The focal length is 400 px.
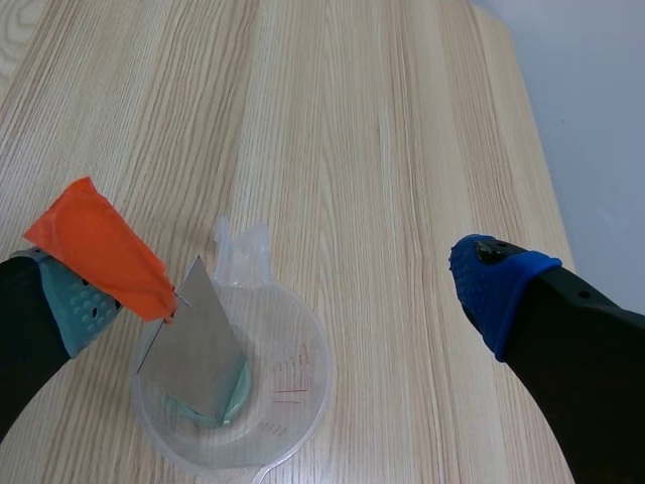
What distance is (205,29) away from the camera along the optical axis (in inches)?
14.67

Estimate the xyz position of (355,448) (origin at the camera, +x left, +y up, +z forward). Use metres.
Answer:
(-0.019, -0.148, 0.279)

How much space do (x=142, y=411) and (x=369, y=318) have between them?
6.87 inches

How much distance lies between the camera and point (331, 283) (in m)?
0.32

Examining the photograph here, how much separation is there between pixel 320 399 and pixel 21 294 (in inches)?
5.86

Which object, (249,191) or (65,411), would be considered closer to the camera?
(65,411)

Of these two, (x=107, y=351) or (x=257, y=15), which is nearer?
(x=107, y=351)

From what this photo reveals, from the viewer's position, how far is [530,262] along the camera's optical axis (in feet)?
0.28

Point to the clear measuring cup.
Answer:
(303, 387)

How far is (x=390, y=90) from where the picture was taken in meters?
0.44

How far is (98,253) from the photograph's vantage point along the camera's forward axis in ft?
0.28

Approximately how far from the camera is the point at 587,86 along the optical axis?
1.954ft

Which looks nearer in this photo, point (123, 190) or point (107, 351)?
point (107, 351)

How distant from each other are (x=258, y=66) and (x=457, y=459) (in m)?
0.39

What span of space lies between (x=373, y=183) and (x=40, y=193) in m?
0.27

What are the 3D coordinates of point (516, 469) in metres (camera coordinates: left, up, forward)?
(-0.156, -0.191, 0.323)

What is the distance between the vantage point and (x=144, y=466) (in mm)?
227

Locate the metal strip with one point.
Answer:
(197,344)

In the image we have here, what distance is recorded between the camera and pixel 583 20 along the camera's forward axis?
55.0 cm
